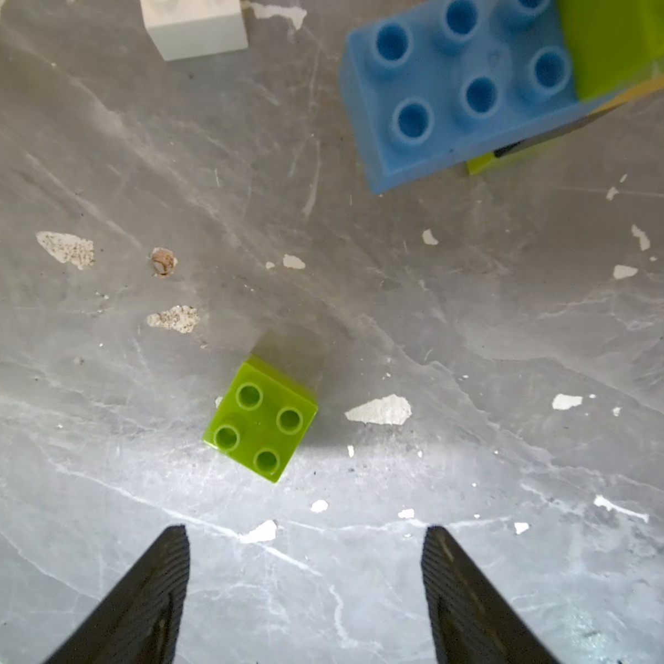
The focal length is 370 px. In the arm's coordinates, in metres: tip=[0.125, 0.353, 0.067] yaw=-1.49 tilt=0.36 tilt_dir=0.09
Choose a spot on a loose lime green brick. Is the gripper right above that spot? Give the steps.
Loose lime green brick: pixel (261, 419)
Going straight down, the gripper lands at: (303, 446)
Offset right in the picture ≈ -0.016 m
Offset up in the picture ≈ 0.017 m
Picture right, in the arm's axes = (cos(yaw), sin(yaw)) = (cos(-1.49), sin(-1.49)) = (0.081, -0.997)
Picture up, in the arm's axes = (-sin(yaw), cos(yaw)) = (0.997, 0.081)
Move = offset right × picture right + offset up × picture up = -0.016 × (0.081, -0.997) + 0.017 × (0.997, 0.081) = (0.016, 0.017) m
New position = tip + move = (0.125, 0.353) + (0.016, 0.017) = (0.141, 0.370) m
Length of the move = √(0.016² + 0.017²) = 0.023 m
Lined up (within 0.02 m)? 0.023 ≥ 0.02, so no
